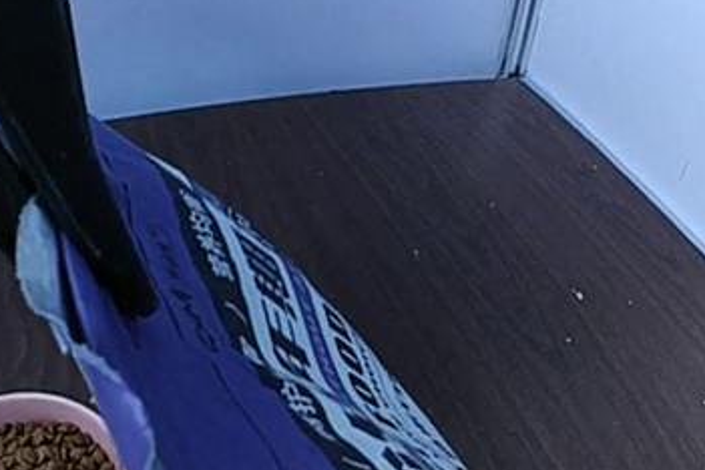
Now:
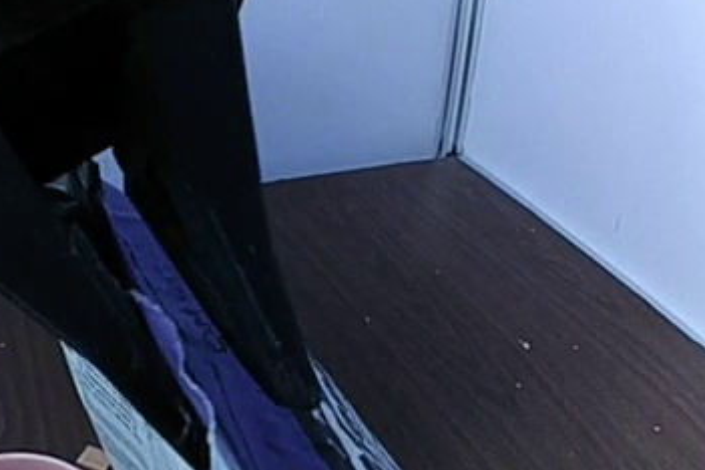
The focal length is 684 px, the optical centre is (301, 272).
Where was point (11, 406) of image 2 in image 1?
[33, 330]
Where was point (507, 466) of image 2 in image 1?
[549, 430]
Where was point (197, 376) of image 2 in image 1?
moved
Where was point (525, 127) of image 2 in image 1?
[594, 55]
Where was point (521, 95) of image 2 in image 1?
[593, 21]
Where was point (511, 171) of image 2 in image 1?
[575, 100]
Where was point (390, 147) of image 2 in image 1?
[450, 62]
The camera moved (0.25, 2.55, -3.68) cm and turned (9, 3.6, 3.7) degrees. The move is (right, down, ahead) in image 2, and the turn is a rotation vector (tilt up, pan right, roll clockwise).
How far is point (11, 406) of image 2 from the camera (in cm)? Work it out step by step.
In image 1: (33, 330)
Lens distortion: too large to triangulate
Depth ≈ 48.1 cm
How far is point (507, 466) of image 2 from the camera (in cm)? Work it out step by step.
In image 1: (549, 430)
Lens distortion: too large to triangulate
Depth ≈ 45.7 cm
